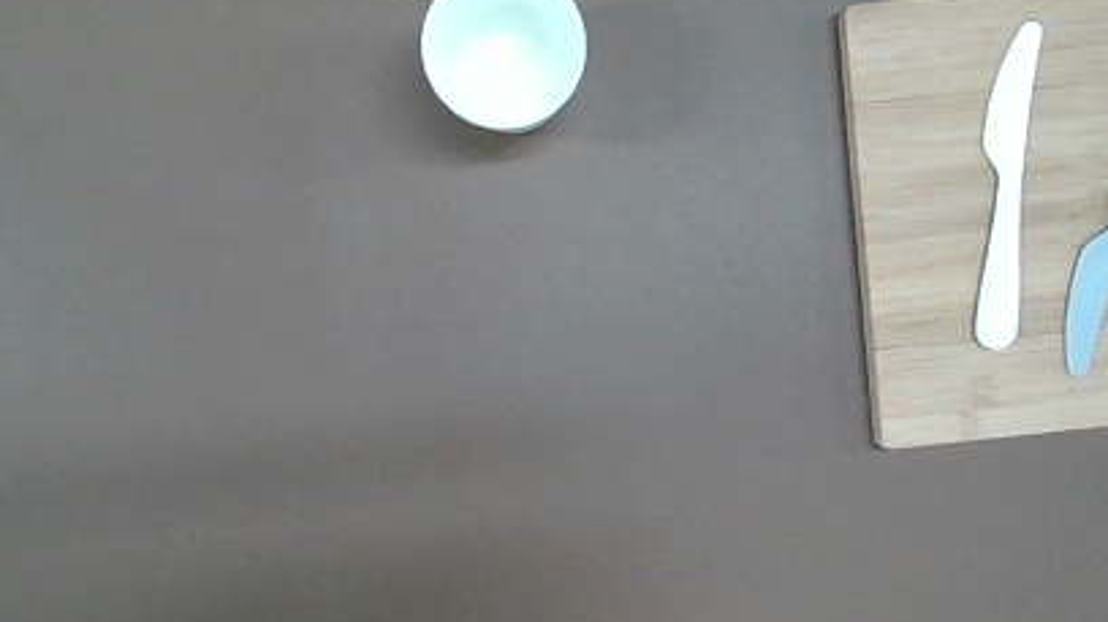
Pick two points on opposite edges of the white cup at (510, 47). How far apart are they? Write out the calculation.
Physical size ~ 7.9 cm
Edges: (422, 47), (585, 47)
Apparent size = 585 - 422 = 163 px
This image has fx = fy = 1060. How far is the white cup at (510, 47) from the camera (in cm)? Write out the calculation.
Distance = focal length * physical size / apparent size = 1060 * 7.9 / 163 = 51.4 cm
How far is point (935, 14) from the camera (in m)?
0.554
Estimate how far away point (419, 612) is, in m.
0.587
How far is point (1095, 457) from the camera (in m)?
0.586
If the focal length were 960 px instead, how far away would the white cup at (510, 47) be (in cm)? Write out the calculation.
Distance = focal length * physical size / apparent size = 960 * 7.9 / 163 = 46.5 cm
